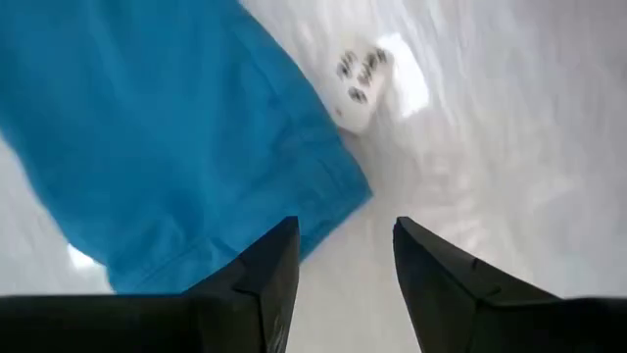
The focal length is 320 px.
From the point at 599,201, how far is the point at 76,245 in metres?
0.312

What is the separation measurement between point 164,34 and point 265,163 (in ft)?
0.302

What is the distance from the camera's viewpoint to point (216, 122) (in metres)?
0.179

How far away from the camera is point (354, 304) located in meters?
0.195

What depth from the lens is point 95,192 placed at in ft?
0.666

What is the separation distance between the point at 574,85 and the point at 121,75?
9.72 inches

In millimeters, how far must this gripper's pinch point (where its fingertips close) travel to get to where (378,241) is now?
84

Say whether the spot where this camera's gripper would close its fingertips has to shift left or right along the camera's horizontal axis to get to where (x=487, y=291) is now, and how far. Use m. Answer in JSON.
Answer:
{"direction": "right", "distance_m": 0.022}

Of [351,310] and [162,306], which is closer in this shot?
[162,306]

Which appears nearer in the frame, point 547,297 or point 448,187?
point 547,297

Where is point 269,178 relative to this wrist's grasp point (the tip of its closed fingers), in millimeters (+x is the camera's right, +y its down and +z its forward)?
(-36, -18, 71)

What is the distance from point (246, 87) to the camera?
176 mm

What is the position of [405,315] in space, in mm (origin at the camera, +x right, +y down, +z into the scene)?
(55, 83, 191)

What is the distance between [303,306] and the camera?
7.85 inches

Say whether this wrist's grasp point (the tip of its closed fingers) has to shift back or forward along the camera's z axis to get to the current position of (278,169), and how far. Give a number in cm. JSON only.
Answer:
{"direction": "forward", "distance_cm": 7.0}

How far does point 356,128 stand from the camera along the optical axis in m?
0.177

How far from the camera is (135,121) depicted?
0.625 feet

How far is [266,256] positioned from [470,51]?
0.501 feet

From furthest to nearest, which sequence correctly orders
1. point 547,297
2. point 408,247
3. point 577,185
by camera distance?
1. point 577,185
2. point 408,247
3. point 547,297

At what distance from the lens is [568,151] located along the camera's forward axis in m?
0.164

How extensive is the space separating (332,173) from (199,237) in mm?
90

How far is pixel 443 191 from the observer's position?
17.6 cm

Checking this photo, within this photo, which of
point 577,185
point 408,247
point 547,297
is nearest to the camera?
point 547,297

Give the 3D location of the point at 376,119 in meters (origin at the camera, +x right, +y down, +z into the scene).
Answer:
(0.034, -0.032, 0.175)

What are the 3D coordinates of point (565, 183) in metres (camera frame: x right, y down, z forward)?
(0.133, 0.003, 0.167)

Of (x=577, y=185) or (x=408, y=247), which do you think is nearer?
(x=408, y=247)

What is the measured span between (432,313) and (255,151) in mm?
128
